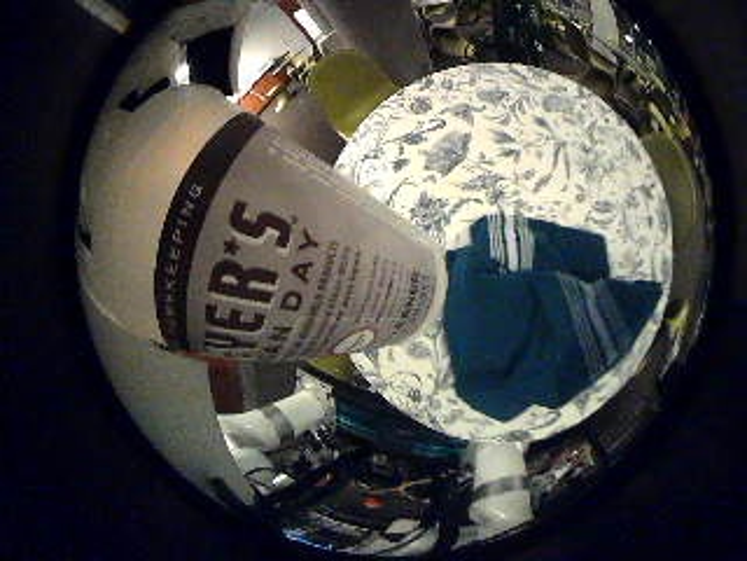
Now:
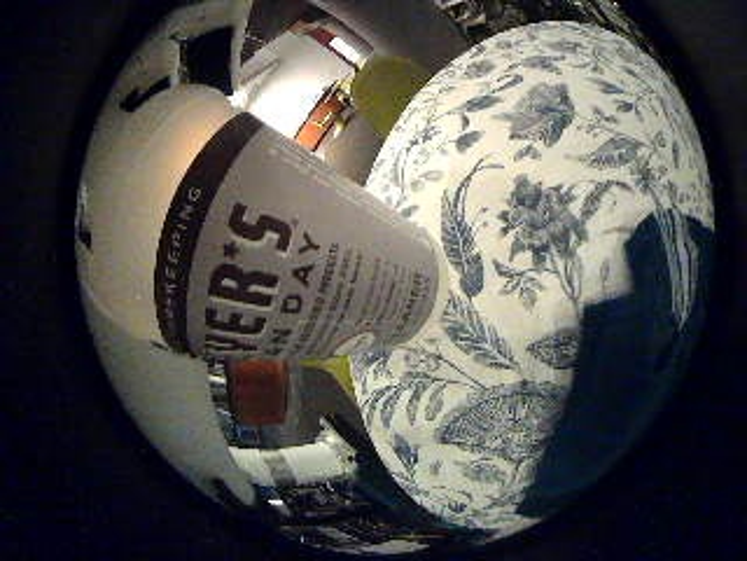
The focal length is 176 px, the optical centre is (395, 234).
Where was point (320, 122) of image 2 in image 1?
[264, 94]
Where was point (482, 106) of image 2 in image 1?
[414, 141]
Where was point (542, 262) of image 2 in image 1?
[428, 233]
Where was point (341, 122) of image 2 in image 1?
[286, 95]
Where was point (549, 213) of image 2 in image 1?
[434, 212]
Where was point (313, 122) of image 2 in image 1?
[257, 94]
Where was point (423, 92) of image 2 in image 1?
[377, 113]
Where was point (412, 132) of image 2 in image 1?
[365, 148]
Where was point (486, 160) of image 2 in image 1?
[409, 180]
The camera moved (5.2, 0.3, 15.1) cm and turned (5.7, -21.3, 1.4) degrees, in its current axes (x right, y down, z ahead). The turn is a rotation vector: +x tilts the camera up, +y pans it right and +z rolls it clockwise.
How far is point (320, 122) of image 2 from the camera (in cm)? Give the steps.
In image 1: (264, 94)
Lens distortion: too large to triangulate
Estimated depth ≈ 392.4 cm
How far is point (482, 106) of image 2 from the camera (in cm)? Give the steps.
In image 1: (414, 141)
Lens distortion: too large to triangulate
Estimated depth ≈ 19.5 cm
